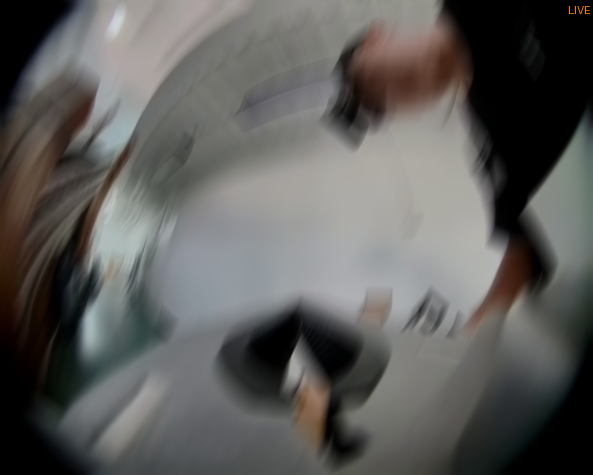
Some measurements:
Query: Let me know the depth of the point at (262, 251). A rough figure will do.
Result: It's roughly 1.1 m from the lens.
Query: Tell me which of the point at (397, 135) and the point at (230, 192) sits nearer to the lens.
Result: It looks like the point at (397, 135) is nearer.
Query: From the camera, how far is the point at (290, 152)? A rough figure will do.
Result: 1.5 m, roughly.
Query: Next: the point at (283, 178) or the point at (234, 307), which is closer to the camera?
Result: I'd say the point at (234, 307).
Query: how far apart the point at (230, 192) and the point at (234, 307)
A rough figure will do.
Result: Best guess: 1.3 m.
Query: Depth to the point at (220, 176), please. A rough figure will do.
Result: Roughly 1.9 m.
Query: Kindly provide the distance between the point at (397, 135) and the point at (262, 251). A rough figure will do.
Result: Around 1.7 m.
